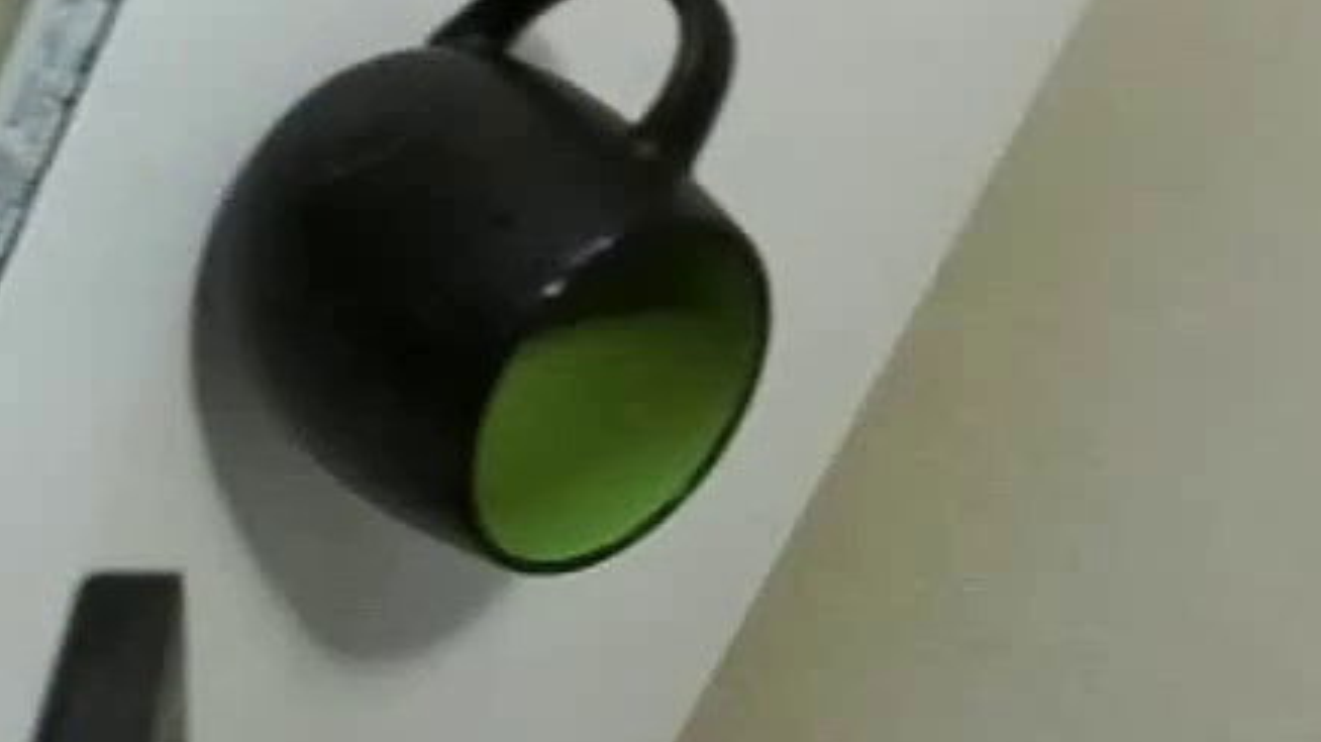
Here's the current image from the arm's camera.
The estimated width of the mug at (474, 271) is 11 centimeters.
